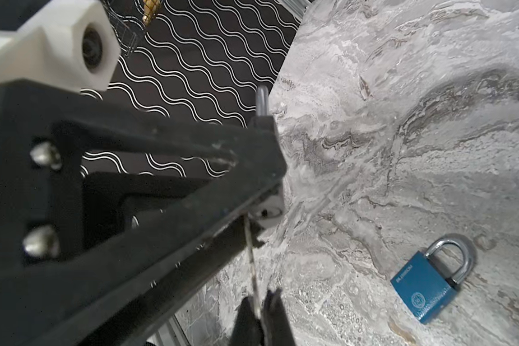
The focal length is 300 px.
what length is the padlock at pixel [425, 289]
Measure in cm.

6.6

